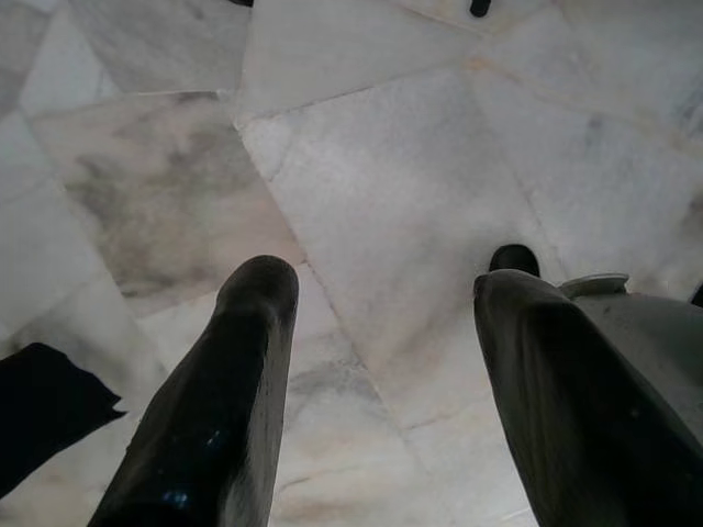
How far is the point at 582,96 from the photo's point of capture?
1.967ft

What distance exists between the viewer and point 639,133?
59.4 cm

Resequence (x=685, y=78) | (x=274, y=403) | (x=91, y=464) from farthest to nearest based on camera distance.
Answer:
(x=91, y=464)
(x=685, y=78)
(x=274, y=403)

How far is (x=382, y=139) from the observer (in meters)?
0.644

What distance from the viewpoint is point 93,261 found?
0.755 m

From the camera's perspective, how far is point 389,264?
658mm

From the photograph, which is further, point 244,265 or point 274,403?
point 244,265

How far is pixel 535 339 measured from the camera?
7.2 centimetres

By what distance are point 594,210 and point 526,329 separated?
62.1cm

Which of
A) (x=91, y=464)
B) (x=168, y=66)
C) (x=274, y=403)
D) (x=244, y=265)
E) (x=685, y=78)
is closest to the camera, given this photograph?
(x=274, y=403)

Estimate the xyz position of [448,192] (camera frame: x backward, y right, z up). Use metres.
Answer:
(-0.636, 0.133, 0.103)

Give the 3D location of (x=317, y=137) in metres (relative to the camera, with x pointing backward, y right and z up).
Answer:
(-0.658, -0.056, 0.188)

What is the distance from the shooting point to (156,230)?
722 mm

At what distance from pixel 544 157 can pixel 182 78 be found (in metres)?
0.552

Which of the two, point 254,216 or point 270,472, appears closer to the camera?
point 270,472

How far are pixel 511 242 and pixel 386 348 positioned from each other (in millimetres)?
239

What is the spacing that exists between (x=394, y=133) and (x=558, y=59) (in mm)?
239

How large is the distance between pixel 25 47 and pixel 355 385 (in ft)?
2.548

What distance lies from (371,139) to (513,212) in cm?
22.7

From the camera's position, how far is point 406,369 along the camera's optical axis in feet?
2.204

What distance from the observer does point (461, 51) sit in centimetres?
61.6

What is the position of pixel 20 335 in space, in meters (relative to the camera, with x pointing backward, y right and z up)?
(-0.811, -0.614, -0.128)

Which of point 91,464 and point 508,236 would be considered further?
point 91,464
